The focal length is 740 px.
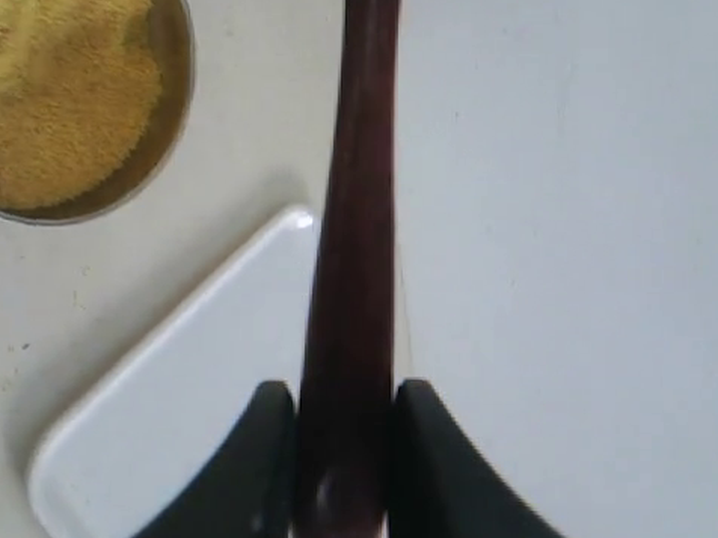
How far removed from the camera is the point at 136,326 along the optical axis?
0.422 metres

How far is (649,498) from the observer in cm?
62.8

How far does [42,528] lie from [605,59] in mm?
433

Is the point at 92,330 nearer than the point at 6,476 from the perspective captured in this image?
No

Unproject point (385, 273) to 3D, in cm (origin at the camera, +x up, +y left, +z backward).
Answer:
(-0.1, -0.4, -11.0)

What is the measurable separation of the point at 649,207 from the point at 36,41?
1.300 ft

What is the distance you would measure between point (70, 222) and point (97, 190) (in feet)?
0.101

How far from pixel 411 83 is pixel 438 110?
0.101ft

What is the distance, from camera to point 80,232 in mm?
382

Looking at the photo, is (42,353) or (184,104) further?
(42,353)

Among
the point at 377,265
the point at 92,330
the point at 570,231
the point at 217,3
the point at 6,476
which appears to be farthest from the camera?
the point at 570,231

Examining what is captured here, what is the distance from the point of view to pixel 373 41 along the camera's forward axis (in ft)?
0.367

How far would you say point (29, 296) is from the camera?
363 mm

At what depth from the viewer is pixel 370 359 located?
107 mm

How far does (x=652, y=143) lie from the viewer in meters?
0.493

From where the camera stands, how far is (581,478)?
0.660 m

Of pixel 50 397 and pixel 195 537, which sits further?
pixel 50 397

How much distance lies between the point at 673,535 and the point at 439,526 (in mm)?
635

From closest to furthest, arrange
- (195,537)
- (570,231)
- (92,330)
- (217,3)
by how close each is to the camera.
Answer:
(195,537) → (92,330) → (217,3) → (570,231)

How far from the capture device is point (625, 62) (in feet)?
1.572

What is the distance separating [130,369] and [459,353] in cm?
34.0

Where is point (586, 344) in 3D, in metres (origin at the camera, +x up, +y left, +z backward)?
(-0.059, -0.179, -0.594)

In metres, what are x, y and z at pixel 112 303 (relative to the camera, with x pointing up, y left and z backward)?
(-0.019, 0.135, -0.406)
